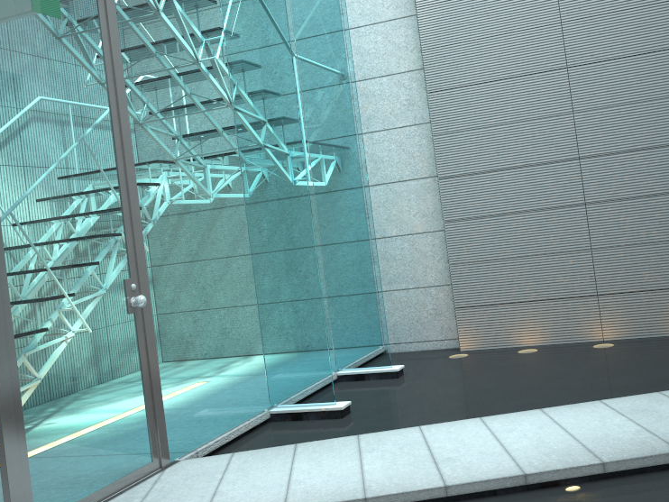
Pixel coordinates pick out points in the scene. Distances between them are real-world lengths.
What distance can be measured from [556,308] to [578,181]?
879 millimetres

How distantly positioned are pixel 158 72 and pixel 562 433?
2.36 metres

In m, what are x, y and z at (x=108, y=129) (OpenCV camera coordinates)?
(-0.93, -0.50, 3.33)

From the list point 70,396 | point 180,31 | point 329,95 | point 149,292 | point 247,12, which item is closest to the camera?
point 70,396

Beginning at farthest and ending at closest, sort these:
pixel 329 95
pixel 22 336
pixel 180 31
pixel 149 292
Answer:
pixel 329 95 > pixel 180 31 > pixel 149 292 > pixel 22 336

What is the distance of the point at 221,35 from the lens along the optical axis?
4.28m

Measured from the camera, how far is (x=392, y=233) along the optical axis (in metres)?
6.01

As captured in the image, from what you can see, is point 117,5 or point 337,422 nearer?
point 117,5

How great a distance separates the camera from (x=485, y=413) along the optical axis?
12.6 ft

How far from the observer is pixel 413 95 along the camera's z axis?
5878mm

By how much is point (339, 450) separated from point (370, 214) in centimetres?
204

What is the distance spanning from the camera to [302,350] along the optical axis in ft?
14.0

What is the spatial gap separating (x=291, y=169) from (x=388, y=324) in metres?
2.20

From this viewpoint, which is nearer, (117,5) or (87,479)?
(87,479)

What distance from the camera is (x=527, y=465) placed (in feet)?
9.08

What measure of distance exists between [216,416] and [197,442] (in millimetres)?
201

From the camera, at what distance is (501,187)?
5.50 meters

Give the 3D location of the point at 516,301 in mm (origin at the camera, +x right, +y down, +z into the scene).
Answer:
(1261, 351, 5507)

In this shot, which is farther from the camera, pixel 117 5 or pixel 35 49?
pixel 117 5

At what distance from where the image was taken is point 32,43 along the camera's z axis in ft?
9.76

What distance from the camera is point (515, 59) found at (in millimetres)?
5404

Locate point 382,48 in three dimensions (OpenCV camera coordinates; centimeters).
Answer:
(36, -153, 594)

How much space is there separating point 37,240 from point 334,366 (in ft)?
8.64
